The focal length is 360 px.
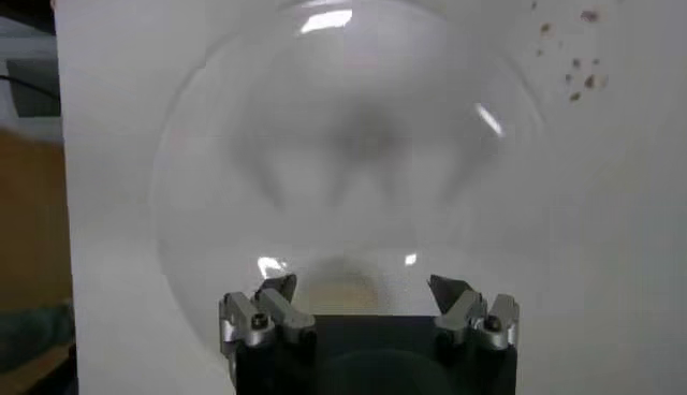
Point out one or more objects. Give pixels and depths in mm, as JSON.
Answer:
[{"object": "plate", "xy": [354, 150], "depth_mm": 295}]

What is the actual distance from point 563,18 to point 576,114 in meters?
0.08

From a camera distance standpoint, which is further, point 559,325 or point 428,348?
point 559,325

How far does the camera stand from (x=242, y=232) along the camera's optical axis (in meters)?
0.29

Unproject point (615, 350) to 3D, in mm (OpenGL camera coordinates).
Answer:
(244, -135, -321)

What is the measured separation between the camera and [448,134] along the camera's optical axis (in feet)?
0.97

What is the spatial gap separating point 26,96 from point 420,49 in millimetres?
939

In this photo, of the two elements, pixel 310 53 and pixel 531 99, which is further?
pixel 531 99

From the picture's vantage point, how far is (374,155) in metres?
0.30

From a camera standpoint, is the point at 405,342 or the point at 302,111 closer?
the point at 405,342

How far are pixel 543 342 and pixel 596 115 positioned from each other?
0.679 ft

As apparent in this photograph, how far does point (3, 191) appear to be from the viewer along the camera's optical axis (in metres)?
1.04

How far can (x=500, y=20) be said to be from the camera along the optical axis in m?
0.30

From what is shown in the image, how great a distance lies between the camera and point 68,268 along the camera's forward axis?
1.07 metres

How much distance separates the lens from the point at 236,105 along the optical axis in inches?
11.00

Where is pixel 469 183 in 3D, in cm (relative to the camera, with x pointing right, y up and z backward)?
(10.3, 1.6, -30.0)

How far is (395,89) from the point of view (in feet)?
0.96

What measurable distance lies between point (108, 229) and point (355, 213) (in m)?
0.20
